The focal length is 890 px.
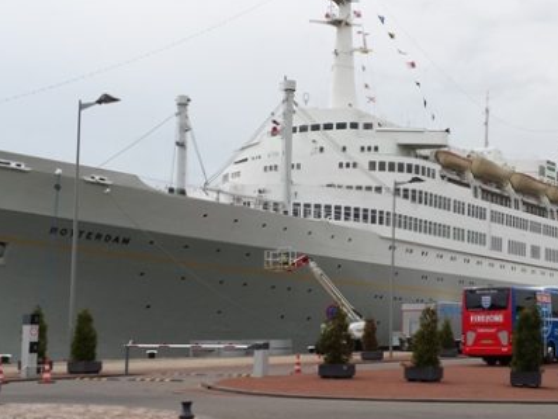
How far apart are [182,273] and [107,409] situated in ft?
61.0

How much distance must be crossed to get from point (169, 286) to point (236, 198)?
757 cm

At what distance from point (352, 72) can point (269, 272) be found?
614 inches

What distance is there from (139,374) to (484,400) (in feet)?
34.0

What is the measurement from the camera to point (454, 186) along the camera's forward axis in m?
46.3

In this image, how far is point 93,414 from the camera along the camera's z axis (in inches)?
477

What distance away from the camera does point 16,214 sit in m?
27.5

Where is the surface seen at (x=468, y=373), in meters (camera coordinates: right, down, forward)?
(5.37, 4.64, 25.51)

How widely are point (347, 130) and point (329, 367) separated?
77.5 ft

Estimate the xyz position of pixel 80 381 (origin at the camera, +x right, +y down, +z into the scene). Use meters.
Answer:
(-4.76, 4.13, 21.31)

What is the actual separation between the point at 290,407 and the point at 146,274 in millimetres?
16321

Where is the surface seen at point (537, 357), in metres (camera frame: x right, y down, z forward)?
(5.86, 3.37, 20.47)

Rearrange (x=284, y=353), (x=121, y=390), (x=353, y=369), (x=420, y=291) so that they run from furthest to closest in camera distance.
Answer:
(x=420, y=291) > (x=284, y=353) > (x=353, y=369) > (x=121, y=390)

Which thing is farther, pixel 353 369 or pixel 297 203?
pixel 297 203

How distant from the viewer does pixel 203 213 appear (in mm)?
31321

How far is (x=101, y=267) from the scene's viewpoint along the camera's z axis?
29656mm

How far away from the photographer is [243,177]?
44.3 m

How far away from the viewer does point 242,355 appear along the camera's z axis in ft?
112

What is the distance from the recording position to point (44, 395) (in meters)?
16.6

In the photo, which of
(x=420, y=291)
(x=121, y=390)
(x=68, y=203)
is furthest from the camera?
(x=420, y=291)

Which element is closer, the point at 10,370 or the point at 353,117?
the point at 10,370

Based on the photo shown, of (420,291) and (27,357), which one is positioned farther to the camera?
(420,291)

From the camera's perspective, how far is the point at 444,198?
45.5 metres
